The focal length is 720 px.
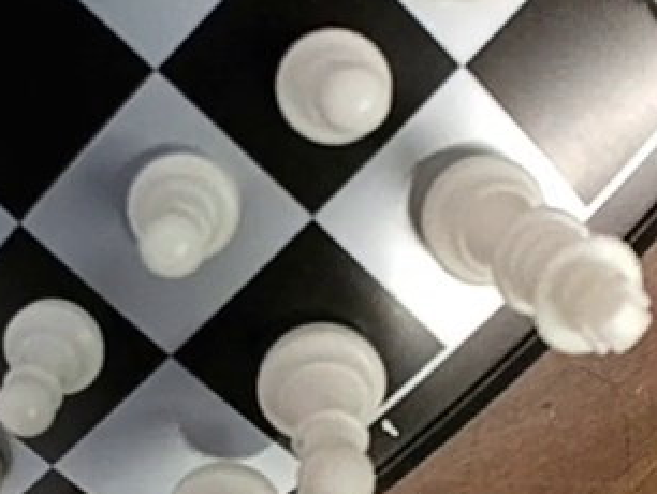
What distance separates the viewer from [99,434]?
114mm

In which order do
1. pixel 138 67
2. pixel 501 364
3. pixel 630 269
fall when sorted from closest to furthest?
1. pixel 630 269
2. pixel 138 67
3. pixel 501 364

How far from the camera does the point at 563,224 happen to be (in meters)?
0.083

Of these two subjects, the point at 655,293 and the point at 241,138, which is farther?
the point at 655,293

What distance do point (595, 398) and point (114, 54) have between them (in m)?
0.114

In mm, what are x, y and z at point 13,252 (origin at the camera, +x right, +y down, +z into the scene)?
(-48, 1, 103)

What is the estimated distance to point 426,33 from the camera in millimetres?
101

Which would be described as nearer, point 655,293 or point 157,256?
point 157,256

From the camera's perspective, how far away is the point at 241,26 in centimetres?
9.8

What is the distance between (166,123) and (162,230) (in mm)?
23

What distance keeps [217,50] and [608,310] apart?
63 mm

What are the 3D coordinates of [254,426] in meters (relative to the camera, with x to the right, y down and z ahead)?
(-0.012, 0.030, 0.117)

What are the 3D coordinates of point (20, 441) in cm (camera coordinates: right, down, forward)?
(-5.2, 3.4, 11.3)

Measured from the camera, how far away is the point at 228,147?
103 mm

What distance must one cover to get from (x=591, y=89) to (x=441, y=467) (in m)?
0.080

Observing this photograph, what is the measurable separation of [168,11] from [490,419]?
9.8 centimetres

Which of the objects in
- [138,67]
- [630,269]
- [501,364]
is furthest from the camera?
[501,364]

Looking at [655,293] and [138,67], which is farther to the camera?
[655,293]

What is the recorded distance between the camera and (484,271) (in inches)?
3.96

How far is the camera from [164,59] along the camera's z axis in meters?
0.098

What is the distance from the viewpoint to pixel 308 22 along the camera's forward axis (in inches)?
3.89

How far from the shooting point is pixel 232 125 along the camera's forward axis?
102mm
